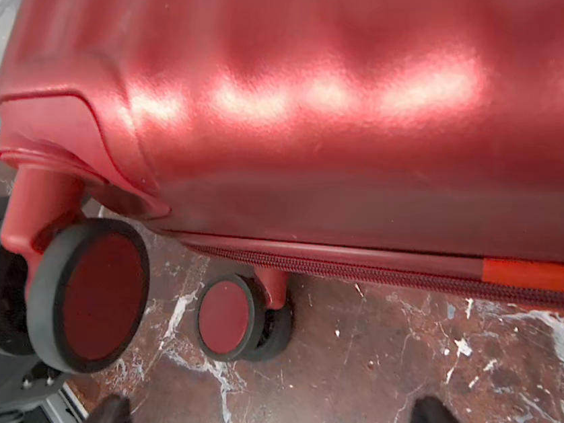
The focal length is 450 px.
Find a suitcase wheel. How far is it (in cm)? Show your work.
Pixel: (242, 331)
Edge pixels: (196, 317), (292, 317)
Span in pixels = 292 − 196 = 96 px
True span ≈ 6.9 cm
Depth = focal length × true span ÷ span in pixels = 450 × 6.9 ÷ 96 = 32.3 cm
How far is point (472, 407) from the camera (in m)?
0.273
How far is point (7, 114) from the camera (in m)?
0.162
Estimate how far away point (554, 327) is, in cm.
26.7
